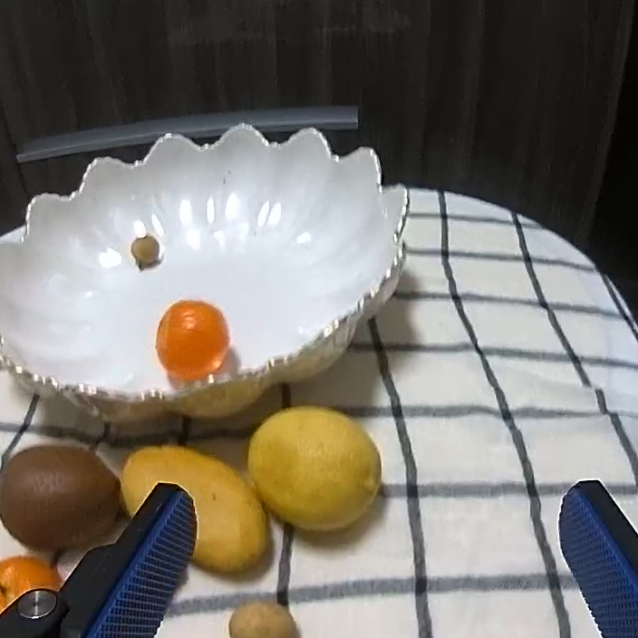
1. To get to the lemon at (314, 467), does the white scalloped bowl at (285, 234) need to travel up or down in the frame?
A. down
B. up
A. down
2. With respect to the camera, is the lemon moved farther or closer when it's brought to the white scalloped bowl at (285, 234)?
A. farther
B. closer
A. farther
3. Looking at the gripper camera image, is the lemon narrower than 10 cm?
A. No
B. Yes
B. Yes
